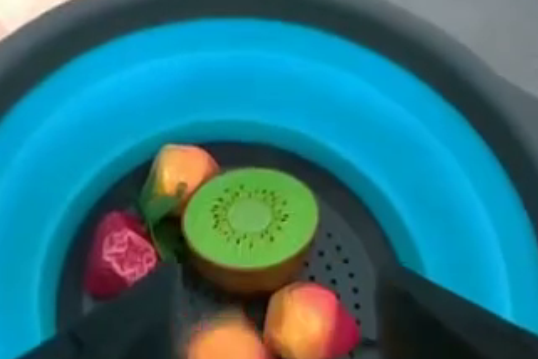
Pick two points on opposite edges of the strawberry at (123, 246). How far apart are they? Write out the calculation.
True span ~ 2.8 cm
Opposite edges: (84, 270), (147, 232)
Span in the image = sqrt((147 - 84)**2 + (270 - 232)**2) = 74 px
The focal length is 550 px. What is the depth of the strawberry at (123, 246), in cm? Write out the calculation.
Distance = focal length * true span / span in the image = 550 * 2.8 / 74 = 20.8 cm
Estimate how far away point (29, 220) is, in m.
0.191
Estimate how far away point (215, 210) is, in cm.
20.3
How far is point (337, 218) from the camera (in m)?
0.236
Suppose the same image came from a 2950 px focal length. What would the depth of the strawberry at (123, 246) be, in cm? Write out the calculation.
Distance = focal length * true span / span in the image = 2950 * 2.8 / 74 = 111.6 cm
